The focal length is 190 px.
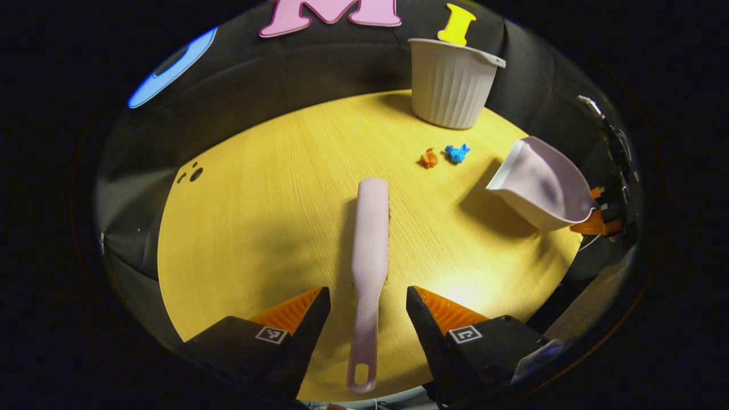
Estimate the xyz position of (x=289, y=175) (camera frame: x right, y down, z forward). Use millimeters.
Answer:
(-129, -65, 288)

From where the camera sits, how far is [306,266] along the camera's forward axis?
0.208 meters

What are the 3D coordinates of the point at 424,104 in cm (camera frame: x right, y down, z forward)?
(13.7, -27.2, 33.9)

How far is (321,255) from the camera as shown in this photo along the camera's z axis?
0.707 feet

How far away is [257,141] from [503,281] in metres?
0.565

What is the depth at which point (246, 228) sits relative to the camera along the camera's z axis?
23.2cm

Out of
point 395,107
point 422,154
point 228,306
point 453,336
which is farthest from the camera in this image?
point 395,107

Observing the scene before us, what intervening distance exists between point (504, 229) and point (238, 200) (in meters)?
0.437

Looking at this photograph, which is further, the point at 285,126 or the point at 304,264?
the point at 285,126

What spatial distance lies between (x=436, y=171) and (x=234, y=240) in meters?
0.349

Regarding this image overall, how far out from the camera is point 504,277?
180 mm

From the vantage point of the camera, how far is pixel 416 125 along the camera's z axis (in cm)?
37.0

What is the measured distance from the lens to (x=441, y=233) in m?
0.225

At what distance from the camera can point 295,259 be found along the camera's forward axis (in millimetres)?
212

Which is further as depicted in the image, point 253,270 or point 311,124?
point 311,124

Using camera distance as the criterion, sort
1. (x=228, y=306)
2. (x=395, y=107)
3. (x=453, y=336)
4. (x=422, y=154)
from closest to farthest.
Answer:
(x=453, y=336) < (x=228, y=306) < (x=422, y=154) < (x=395, y=107)

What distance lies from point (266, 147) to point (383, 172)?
0.261 m

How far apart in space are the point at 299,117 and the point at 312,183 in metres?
0.272

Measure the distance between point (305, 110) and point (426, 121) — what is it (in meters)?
0.327

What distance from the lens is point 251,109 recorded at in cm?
33.4

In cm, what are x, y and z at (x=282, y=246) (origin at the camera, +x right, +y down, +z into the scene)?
(-11.1, 5.7, 22.2)

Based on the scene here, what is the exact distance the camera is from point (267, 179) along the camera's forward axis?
0.282 metres
